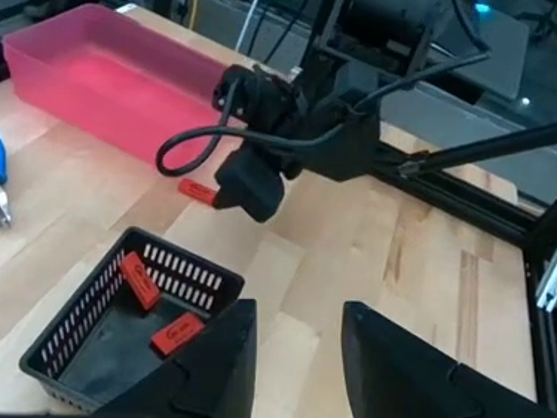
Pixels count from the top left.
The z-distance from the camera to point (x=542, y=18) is 3.466 meters.
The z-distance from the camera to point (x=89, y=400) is 0.302 meters.
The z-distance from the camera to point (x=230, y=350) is 0.076 meters.
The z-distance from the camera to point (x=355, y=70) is 0.373 meters.
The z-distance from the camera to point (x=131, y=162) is 0.570 meters.
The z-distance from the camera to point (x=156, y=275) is 0.439 meters.
